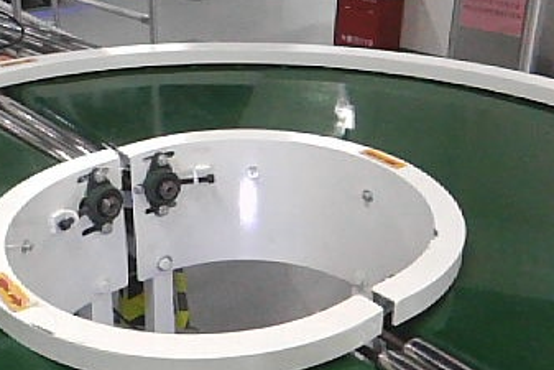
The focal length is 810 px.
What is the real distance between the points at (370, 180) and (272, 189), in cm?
18.2
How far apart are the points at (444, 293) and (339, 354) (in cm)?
18.1
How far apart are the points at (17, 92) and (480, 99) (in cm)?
95.3
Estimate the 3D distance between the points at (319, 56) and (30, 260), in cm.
91.1
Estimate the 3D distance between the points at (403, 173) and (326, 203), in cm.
16.3
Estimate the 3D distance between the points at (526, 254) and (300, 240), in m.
0.408
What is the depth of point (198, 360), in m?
0.797
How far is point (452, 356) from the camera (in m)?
0.876
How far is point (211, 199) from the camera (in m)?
1.353
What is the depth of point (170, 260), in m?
1.367
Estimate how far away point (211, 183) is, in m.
1.345
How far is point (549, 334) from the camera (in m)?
0.900
